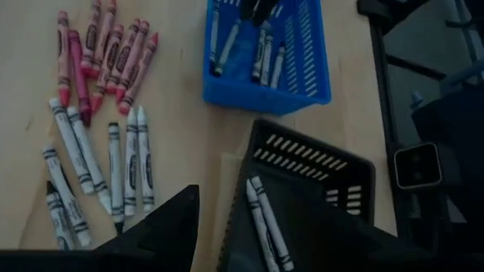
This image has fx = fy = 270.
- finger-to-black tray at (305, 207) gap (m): 0.030
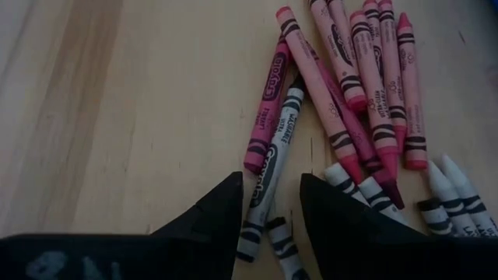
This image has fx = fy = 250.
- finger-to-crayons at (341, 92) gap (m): 0.055
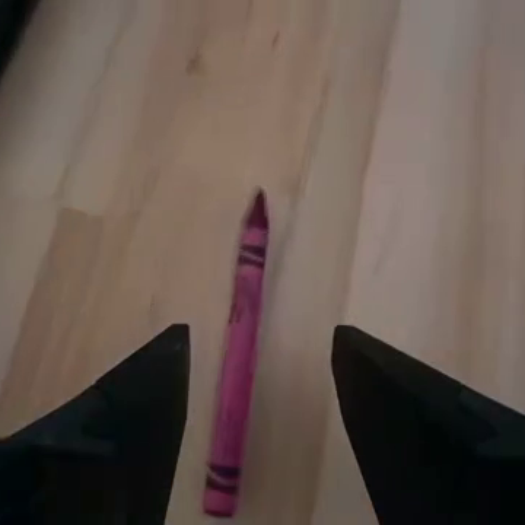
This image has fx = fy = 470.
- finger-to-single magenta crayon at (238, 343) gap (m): 0.025
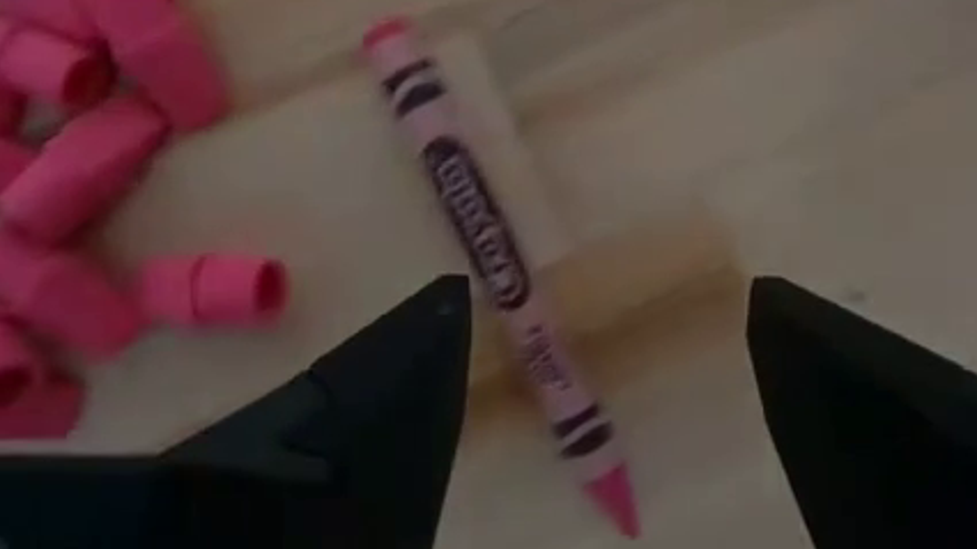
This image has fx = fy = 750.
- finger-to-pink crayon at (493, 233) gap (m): 0.026
